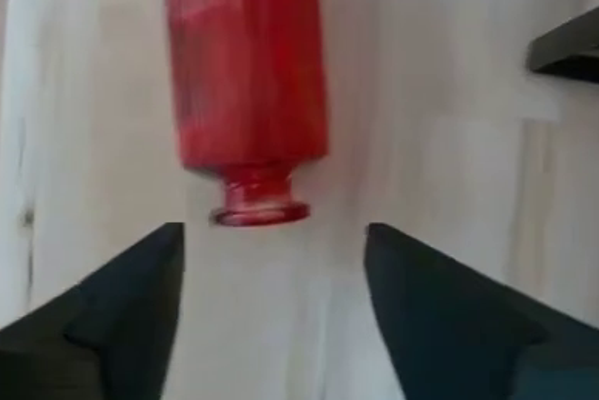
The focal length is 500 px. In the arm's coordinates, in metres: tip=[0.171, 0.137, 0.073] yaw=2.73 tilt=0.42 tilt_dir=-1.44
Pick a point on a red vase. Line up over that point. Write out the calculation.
Red vase: at (246, 31)
Spot straight below the gripper: (307, 216)
Gap right in the picture ≈ -0.017 m
Gap up in the picture ≈ 0.058 m
Picture right, in the arm's axes = (cos(yaw), sin(yaw)) = (cos(2.73), sin(2.73)) = (-0.916, 0.400)
Picture up, in the arm's axes = (-sin(yaw), cos(yaw)) = (-0.400, -0.916)
Move = gap right · picture right + gap up · picture up = -0.017 · (-0.916, 0.400) + 0.058 · (-0.400, -0.916) = (-0.008, -0.060) m
Goal = tip + move = (0.171, 0.137) + (-0.008, -0.060) = (0.163, 0.077) m
Length of the move = √((-0.008)² + (-0.060)²) = 0.061 m
Lined up before the move (within 0.02 m)? 0.061 ≥ 0.02, so no
